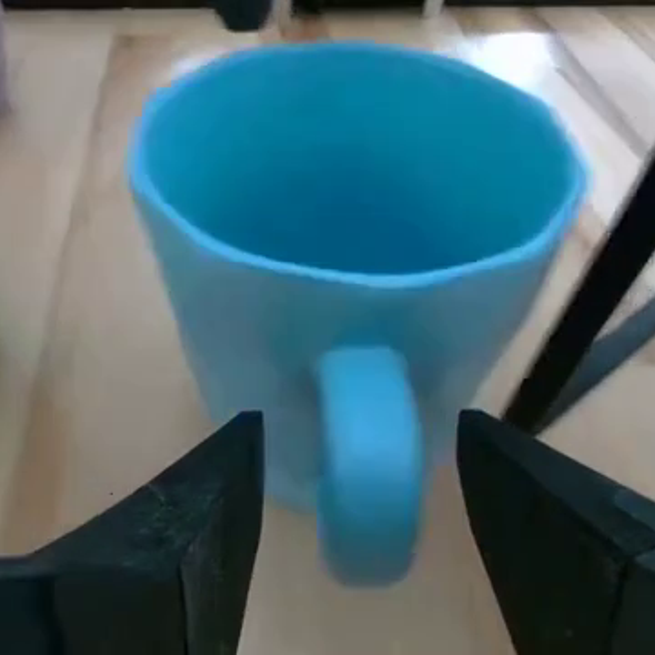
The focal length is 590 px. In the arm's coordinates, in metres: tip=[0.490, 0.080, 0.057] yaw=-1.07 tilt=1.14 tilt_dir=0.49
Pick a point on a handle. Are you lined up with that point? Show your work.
Handle: at (368, 453)
Where the gripper would land if lowered vertically: (369, 431)
Offset right in the image ≈ -0.003 m
Offset up in the image ≈ -0.016 m
Image right, in the arm's axes = (cos(yaw), sin(yaw)) = (cos(-1.07), sin(-1.07)) = (0.480, -0.877)
Image up, in the arm's axes = (-sin(yaw), cos(yaw)) = (0.877, 0.480)
Move = offset right * image right + offset up * image up = -0.003 * (0.480, -0.877) + (-0.016) * (0.877, 0.480) = (-0.015, -0.005) m
Goal = tip + move = (0.490, 0.080) + (-0.015, -0.005) = (0.475, 0.075) m
Distance to move = sqrt((-0.015)^2 + (-0.005)^2) = 0.016 m
Lined up (within 0.02 m)? 0.016 < 0.02, so yes
